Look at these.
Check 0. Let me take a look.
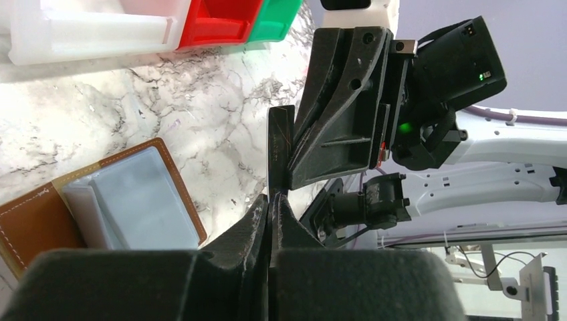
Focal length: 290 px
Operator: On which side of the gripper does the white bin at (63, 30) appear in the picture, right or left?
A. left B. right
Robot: A
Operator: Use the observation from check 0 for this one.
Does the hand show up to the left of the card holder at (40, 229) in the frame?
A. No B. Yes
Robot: A
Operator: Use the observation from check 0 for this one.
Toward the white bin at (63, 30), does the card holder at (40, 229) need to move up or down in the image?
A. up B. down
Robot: A
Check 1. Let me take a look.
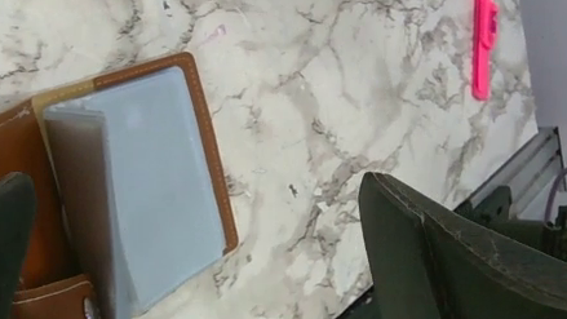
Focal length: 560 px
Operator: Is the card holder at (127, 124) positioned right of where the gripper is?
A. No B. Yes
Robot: A
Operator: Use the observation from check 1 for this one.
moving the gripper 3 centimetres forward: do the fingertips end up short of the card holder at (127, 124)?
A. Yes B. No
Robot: A
